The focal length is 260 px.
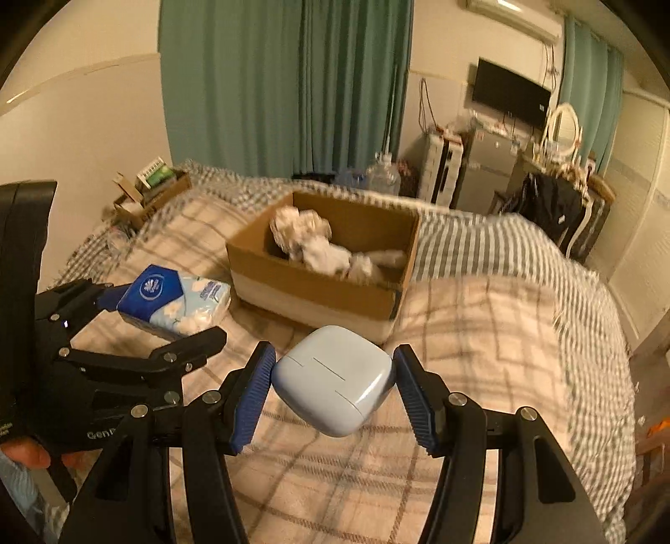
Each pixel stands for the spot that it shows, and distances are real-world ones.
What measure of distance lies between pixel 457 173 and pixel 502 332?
5.812 feet

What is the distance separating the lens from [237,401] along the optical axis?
7.1 cm

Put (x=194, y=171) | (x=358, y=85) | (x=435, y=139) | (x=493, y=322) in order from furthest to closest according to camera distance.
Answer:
1. (x=358, y=85)
2. (x=435, y=139)
3. (x=194, y=171)
4. (x=493, y=322)

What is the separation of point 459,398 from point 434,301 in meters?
0.298

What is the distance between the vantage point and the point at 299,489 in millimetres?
145

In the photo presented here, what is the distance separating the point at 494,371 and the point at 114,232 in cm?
82.4

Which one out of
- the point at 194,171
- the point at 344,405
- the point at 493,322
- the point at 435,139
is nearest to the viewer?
the point at 344,405

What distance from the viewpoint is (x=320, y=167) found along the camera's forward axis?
2.331m

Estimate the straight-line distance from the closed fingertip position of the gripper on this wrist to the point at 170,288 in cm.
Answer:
11.7

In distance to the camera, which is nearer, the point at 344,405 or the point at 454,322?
the point at 344,405

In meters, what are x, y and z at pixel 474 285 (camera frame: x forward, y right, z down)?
(0.341, 0.205, 0.007)

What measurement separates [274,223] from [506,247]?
15.09 inches

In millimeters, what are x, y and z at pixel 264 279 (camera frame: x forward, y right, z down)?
(296, -82, -2)

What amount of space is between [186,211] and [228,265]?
15.7 cm

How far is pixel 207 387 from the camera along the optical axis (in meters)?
0.231

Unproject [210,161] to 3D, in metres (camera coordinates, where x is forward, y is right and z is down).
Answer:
(1.095, -0.626, -0.599)

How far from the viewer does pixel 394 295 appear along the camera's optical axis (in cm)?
24.9

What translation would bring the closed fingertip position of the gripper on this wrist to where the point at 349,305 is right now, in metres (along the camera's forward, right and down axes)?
(0.146, 0.014, -0.010)

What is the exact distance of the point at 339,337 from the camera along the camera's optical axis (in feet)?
0.375

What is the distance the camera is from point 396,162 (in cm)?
211.5

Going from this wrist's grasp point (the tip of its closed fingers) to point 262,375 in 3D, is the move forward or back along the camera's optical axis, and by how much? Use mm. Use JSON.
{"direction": "back", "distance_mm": 36}

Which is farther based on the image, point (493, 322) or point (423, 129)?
point (423, 129)

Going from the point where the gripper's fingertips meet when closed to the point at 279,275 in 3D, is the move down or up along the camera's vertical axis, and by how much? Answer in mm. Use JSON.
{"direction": "up", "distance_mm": 43}

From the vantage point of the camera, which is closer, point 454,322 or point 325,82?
point 454,322

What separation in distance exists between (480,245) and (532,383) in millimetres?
255

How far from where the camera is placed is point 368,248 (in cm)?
43.3

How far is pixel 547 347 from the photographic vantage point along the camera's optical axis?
0.255 meters
